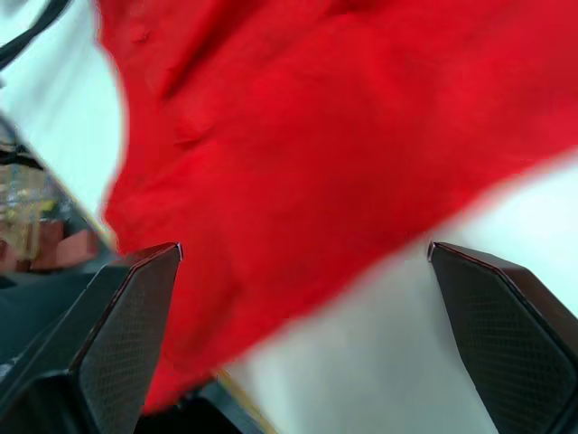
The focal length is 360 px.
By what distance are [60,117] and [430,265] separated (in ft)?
0.881

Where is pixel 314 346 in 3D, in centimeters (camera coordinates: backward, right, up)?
(-11.1, 0.8, -4.2)

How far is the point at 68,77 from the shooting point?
0.256 metres

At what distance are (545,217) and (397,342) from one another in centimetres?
5.1

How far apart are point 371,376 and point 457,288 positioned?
3.7cm

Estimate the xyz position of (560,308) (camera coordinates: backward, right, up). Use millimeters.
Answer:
(-63, 49, -17)

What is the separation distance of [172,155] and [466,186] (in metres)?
0.116

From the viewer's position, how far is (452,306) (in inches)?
3.43

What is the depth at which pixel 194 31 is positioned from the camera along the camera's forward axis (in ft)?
0.524

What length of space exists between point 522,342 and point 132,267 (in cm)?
7.8

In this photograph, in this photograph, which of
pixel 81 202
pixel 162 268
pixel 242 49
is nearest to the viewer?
pixel 162 268

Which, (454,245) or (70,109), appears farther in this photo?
(70,109)

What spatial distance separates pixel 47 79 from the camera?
273 millimetres

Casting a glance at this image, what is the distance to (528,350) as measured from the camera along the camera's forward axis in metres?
0.062

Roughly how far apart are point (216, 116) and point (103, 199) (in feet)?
0.301

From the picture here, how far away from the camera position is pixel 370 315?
0.104 meters

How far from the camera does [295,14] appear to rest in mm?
131

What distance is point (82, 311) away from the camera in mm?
63

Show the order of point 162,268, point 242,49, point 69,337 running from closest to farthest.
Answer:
1. point 69,337
2. point 162,268
3. point 242,49

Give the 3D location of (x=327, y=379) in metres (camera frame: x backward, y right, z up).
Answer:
(-0.108, 0.012, -0.051)

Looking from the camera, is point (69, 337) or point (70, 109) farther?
point (70, 109)

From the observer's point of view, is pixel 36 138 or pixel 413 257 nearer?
pixel 413 257

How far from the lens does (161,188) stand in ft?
0.492
